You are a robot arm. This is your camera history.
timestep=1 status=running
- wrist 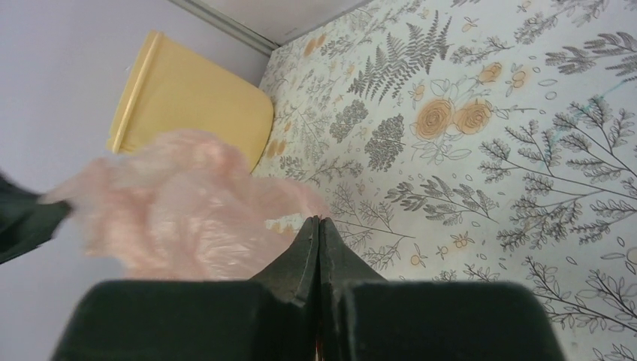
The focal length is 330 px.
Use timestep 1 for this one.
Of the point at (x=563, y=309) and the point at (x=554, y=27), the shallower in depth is the point at (x=563, y=309).
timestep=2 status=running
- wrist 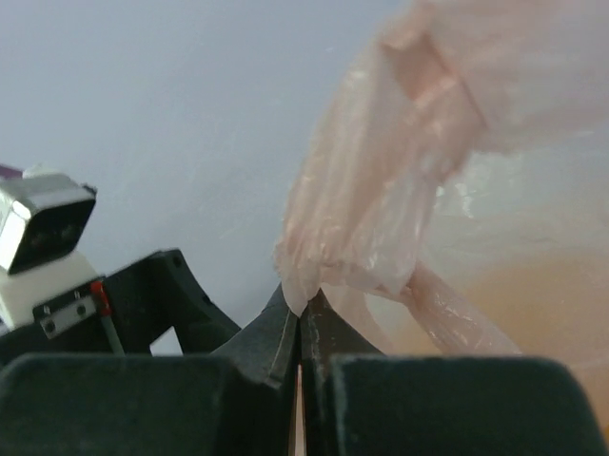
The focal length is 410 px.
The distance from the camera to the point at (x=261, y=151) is 24.7in.
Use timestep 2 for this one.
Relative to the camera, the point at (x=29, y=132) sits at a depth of 19.9in.
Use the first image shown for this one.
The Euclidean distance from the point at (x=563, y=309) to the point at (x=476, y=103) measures 6.3in.
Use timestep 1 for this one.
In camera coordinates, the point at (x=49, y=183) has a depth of 26.7in.
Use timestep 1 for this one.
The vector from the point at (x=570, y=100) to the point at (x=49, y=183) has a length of 34.4in.
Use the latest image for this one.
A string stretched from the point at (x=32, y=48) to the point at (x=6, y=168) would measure 6.1in.
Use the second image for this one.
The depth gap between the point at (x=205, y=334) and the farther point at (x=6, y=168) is 10.4in.
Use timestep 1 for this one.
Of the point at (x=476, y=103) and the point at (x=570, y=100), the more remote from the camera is the point at (x=476, y=103).
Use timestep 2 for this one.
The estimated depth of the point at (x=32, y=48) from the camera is 18.3in.
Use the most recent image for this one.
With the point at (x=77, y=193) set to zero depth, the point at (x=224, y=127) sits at 15.2in.
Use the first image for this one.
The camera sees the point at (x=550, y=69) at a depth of 8.6in.
